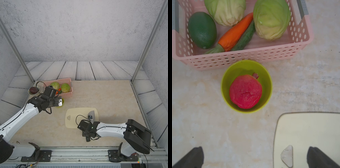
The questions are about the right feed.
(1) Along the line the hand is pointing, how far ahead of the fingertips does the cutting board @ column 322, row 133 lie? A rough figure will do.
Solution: About 5 in along the axis.
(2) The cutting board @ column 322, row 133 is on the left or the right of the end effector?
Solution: Confirmed: right.
